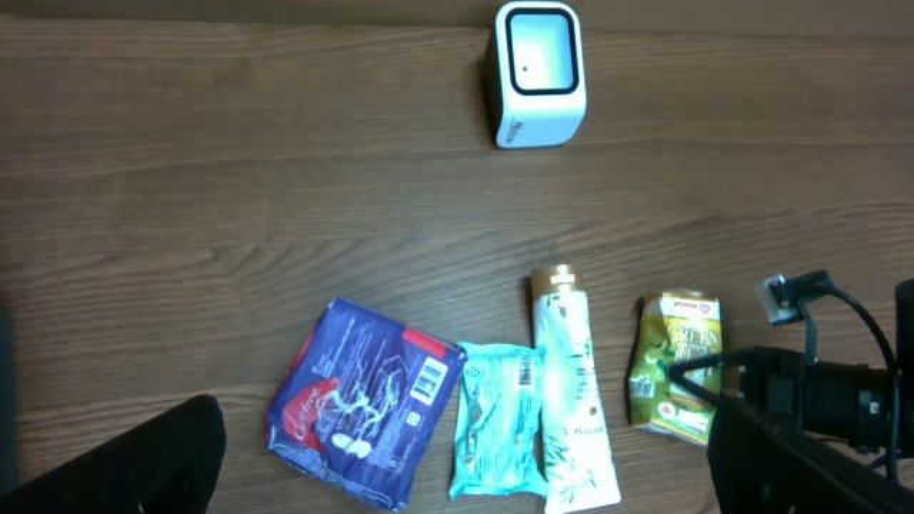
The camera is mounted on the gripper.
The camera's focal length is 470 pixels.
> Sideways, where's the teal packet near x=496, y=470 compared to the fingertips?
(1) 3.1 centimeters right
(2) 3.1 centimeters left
1
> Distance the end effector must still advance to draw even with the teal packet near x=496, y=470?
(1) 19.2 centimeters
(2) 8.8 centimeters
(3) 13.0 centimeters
1
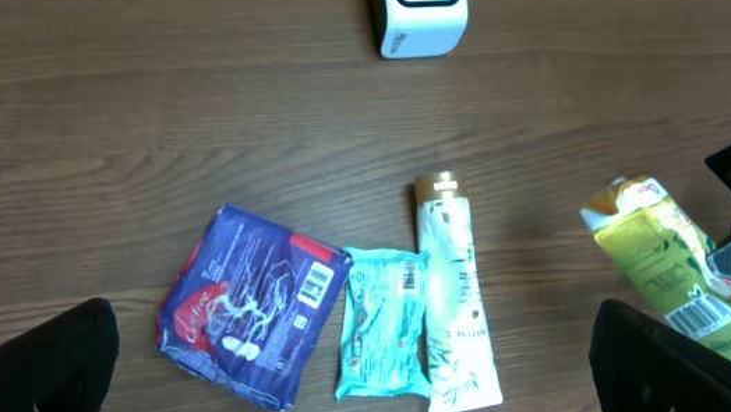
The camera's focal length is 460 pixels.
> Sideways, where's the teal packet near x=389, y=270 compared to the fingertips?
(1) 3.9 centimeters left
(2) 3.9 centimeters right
2
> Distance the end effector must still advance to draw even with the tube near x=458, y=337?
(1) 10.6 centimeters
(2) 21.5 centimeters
2
